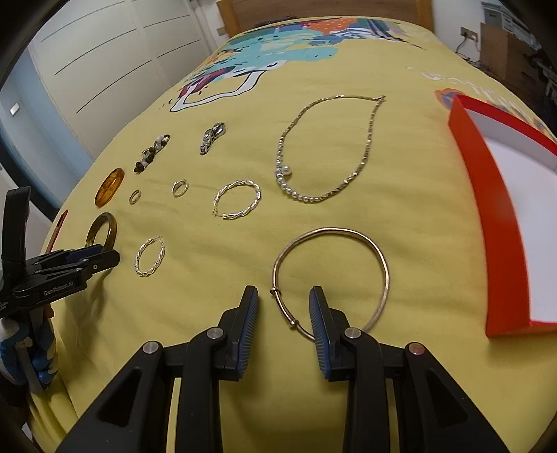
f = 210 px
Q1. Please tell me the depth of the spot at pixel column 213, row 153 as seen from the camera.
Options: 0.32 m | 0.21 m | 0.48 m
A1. 0.21 m

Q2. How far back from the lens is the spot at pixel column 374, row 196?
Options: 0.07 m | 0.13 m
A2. 0.13 m

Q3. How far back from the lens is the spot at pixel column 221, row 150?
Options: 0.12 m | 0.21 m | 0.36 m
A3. 0.21 m

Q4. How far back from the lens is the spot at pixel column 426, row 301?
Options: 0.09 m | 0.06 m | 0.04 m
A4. 0.09 m

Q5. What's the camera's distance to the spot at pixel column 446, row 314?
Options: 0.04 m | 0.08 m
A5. 0.08 m

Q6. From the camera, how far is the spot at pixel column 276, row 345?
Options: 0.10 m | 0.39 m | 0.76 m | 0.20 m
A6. 0.10 m

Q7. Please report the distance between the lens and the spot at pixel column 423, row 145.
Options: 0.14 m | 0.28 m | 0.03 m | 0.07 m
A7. 0.14 m

